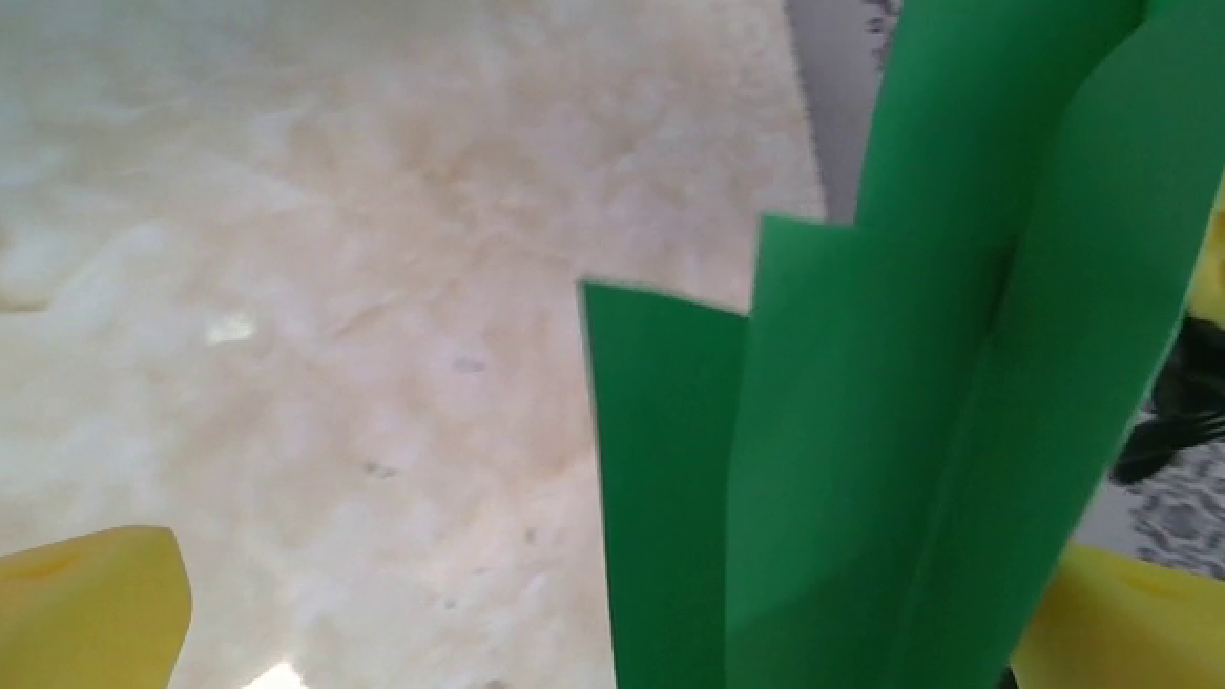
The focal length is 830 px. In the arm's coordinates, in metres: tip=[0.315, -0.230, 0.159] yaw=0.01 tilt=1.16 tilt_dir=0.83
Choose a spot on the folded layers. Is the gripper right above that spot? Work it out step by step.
Folded layers: pixel (900, 395)
Spot straight below the gripper: (1, 538)
Gap right in the image ≈ 0.023 m
Gap up in the image ≈ 0.022 m
Image right, in the arm's axes = (cos(yaw), sin(yaw)) = (cos(0.01), sin(0.01)) = (1.000, 0.010)
Image up, in the arm's axes = (-sin(yaw), cos(yaw)) = (-0.010, 1.000)
Move = gap right × image right + gap up × image up = 0.023 × (1.000, 0.010) + 0.022 × (-0.010, 1.000) = (0.023, 0.022) m
New position = tip + move = (0.315, -0.230) + (0.023, 0.022) = (0.338, -0.208) m
Distance to move = √(0.023² + 0.022²) = 0.032 m
Lined up (within 0.02 m)? 0.032 ≥ 0.02, so no
